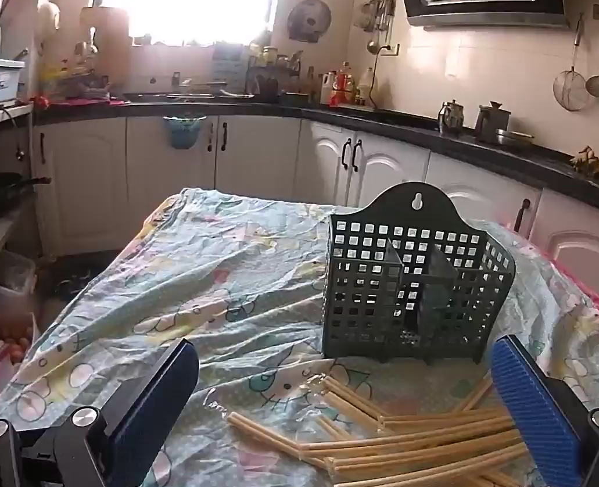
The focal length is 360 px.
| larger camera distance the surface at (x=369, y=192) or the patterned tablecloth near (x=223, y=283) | surface at (x=369, y=192) |
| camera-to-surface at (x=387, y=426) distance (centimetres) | 24.8 |
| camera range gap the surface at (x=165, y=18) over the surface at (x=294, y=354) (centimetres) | 132.6 |
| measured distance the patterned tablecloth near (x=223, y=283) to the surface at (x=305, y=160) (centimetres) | 131.9 |
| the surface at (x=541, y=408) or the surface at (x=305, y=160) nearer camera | surface at (x=541, y=408) |
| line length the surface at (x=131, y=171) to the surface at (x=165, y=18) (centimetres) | 100.6 |
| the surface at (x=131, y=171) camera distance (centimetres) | 139.1 |
